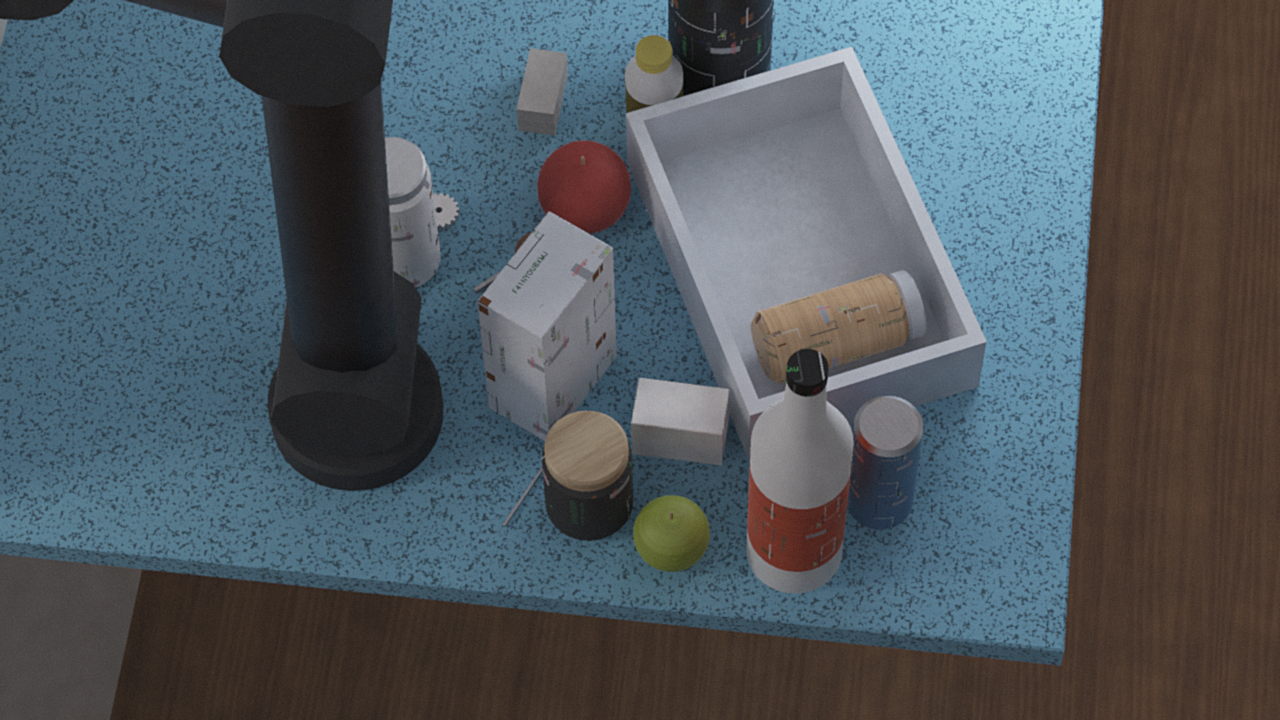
- depth order the spot at column 1207, row 482 vs the box at column 680, row 421 - farther: spot at column 1207, row 482
- sensor-to-spot at column 1244, row 70 distance (feet): 12.7
- measured distance the jar at column 840, row 323 to the box at column 680, row 421 (feet): 0.5
